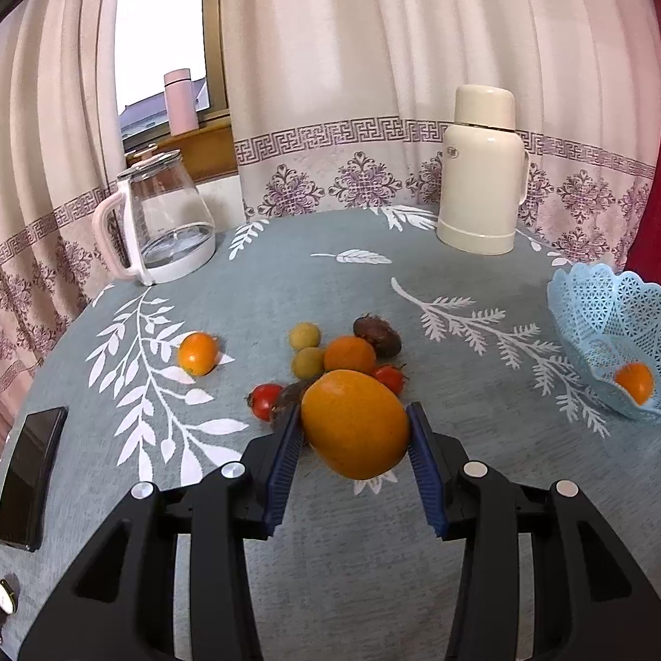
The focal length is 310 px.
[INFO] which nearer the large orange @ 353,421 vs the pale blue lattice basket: The large orange
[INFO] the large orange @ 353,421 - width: 35 millimeters
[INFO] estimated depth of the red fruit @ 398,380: 222 millimeters
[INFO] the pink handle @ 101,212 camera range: 297 millimeters
